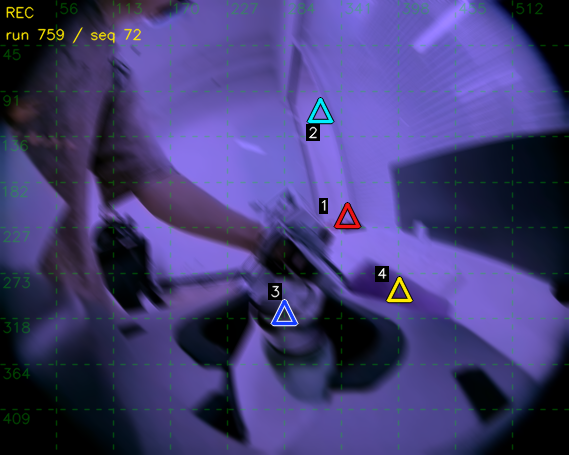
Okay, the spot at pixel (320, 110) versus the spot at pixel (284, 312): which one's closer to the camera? The spot at pixel (284, 312).
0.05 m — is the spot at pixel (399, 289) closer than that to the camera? No.
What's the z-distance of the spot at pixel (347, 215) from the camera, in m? Approximately 1.87 m.
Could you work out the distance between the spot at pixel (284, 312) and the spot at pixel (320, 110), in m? Approximately 2.42 m.
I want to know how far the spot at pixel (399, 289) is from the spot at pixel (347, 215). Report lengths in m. Approximately 1.97 m.
